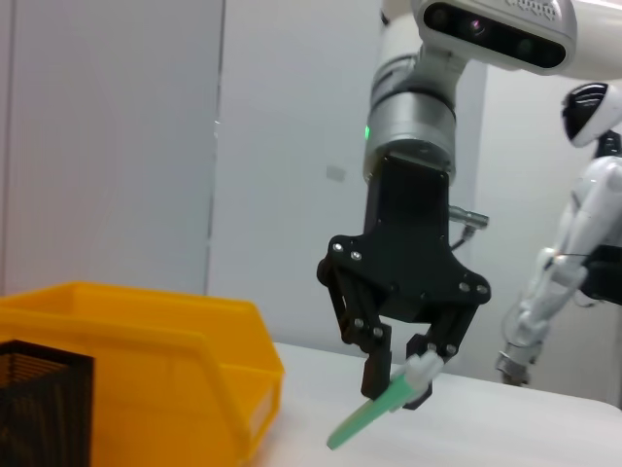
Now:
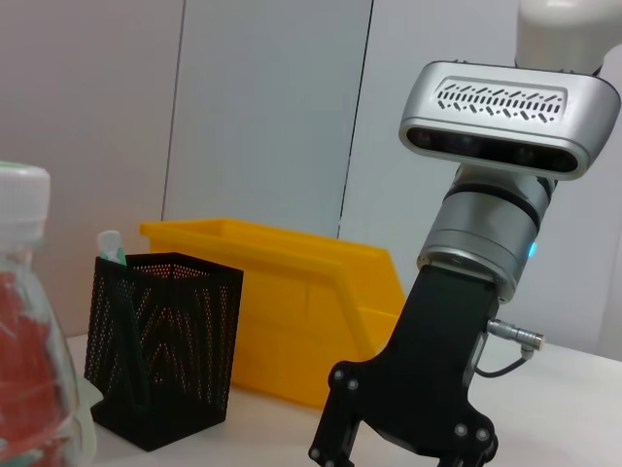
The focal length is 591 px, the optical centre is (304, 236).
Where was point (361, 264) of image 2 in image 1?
[229, 320]
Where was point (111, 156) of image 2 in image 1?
out of view
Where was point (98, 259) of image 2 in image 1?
out of view
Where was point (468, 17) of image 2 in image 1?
[318, 57]
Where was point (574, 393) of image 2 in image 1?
[442, 421]
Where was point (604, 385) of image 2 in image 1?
[468, 408]
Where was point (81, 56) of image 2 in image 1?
out of view
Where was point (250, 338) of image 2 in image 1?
[111, 422]
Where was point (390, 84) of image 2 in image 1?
[248, 122]
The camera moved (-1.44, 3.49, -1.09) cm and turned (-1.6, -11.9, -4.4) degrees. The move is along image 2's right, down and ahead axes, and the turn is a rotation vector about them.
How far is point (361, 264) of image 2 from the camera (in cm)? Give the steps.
In image 1: (229, 320)
Lens distortion: small
Without the rotation = (229, 320) rotated by (1.6, 11.9, 4.4) degrees = (347, 302)
Disparity in y = 302 - 264 = 38 px
Pixels from centre = 302 - 236 = 66 px
Depth = (focal length * move down - pixels from centre * move ahead) / disparity = (591 * 3.49 - 66 * (-1.09)) / 38 = (2062.59 - (-71.94)) / 38 = 2134.53 / 38 = 56.2 cm
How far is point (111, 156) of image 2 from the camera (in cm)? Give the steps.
In image 1: out of view, so can't triangulate
Estimated depth ≈ 56.1 cm
